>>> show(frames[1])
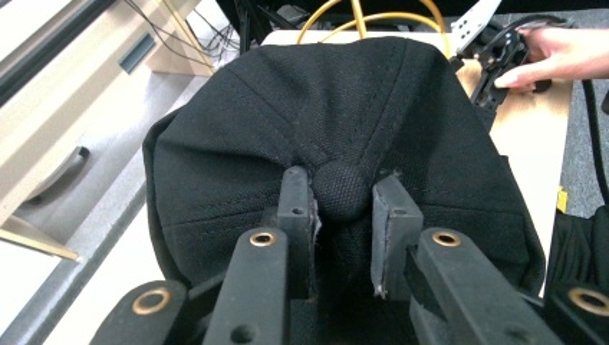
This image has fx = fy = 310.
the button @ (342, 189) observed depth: 93 mm
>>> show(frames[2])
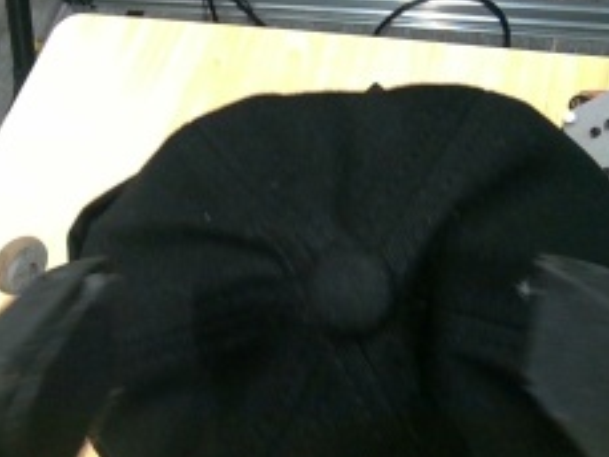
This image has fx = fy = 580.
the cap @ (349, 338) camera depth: 117 mm
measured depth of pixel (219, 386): 127 mm
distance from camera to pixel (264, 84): 474 mm
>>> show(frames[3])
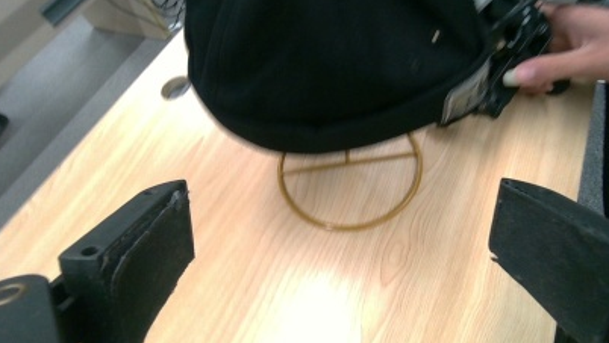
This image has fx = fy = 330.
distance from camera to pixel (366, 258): 312 mm
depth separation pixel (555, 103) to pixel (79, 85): 1208 mm
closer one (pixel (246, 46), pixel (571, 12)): pixel (246, 46)
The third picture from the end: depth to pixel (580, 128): 1012 mm
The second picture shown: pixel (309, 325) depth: 119 mm
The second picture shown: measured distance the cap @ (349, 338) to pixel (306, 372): 12 mm
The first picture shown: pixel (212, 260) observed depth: 108 mm
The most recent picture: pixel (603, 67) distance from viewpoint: 276 mm
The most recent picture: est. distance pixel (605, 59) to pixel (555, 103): 83 mm
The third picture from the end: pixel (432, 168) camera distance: 108 mm
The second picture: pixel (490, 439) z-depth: 121 mm
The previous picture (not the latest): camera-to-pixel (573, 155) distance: 142 mm
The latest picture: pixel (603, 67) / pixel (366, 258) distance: 261 mm
